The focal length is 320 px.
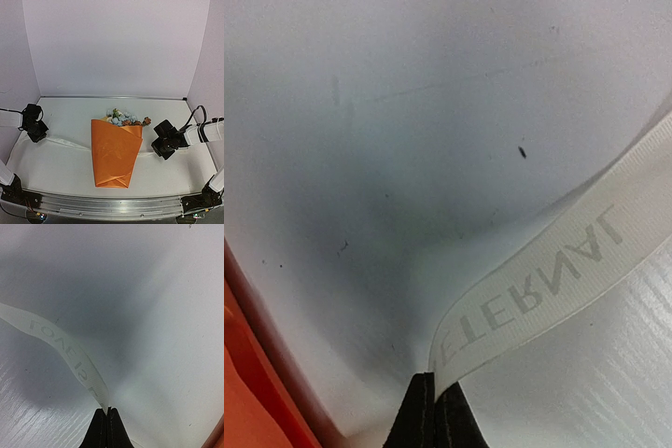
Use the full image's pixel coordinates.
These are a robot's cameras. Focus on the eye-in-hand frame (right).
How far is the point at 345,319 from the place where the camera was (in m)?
0.120

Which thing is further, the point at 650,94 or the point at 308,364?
the point at 308,364

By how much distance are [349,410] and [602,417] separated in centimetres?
11.4

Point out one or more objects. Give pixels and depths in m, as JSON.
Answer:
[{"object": "ribbon", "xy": [580, 262], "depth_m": 0.085}]

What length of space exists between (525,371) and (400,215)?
6.6 cm

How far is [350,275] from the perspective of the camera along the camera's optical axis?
11.4 centimetres

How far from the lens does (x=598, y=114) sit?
0.245 feet

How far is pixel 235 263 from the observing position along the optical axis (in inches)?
5.62

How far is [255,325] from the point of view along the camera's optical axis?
5.83 inches

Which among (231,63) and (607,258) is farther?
(231,63)

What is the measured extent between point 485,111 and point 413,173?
0.028 meters

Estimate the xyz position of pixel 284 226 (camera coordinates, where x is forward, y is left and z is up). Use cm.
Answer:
(12.2, 6.7, -0.1)

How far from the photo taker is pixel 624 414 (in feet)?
0.287

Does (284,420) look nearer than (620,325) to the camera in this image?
No

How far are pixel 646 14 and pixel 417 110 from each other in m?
0.073

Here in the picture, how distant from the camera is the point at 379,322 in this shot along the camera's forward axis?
0.114 m

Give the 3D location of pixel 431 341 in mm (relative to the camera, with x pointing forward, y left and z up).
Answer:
(107, 5, -41)

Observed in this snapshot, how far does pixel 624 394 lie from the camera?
8.6 cm
